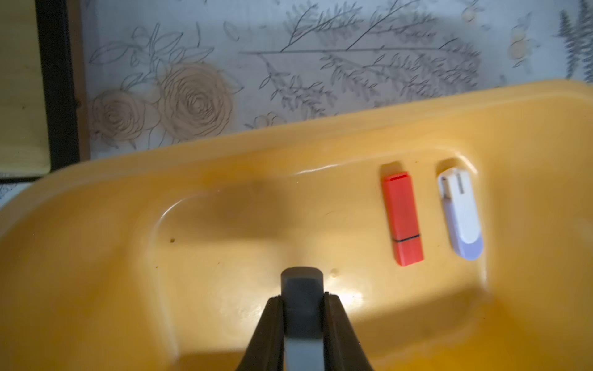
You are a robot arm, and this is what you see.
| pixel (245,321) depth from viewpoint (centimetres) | 12.7 |
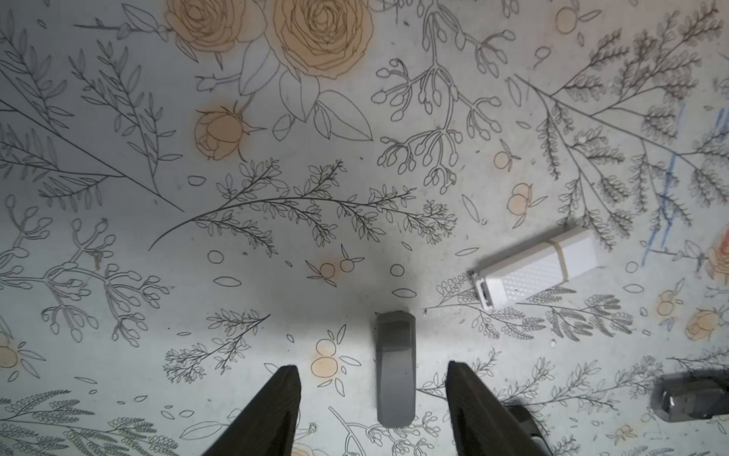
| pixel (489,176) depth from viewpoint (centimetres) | 11.1 |
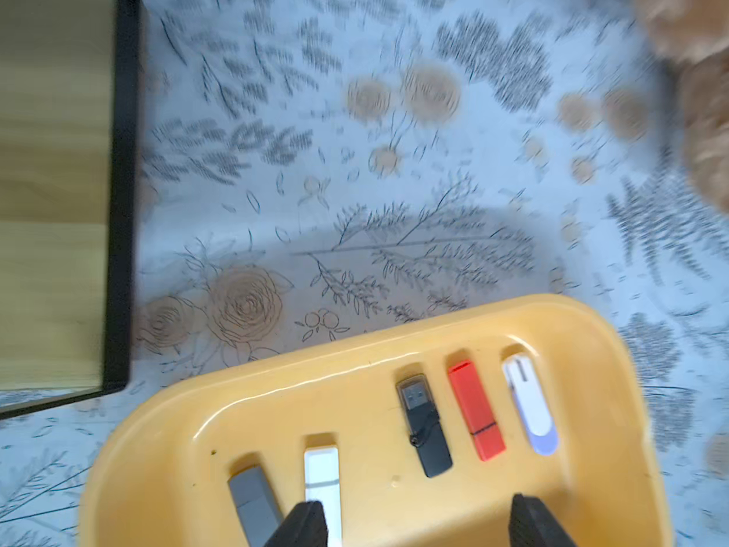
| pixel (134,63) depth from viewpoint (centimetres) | 23.2 |
